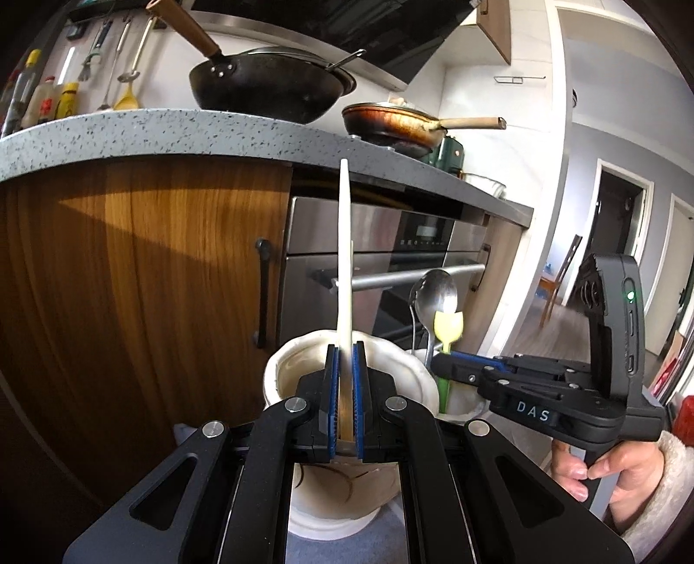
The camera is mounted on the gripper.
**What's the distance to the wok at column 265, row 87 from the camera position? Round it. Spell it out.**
thirty-six centimetres

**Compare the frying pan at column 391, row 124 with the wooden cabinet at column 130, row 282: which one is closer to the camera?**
the wooden cabinet

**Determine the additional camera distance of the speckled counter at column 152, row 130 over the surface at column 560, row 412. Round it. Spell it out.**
seven centimetres

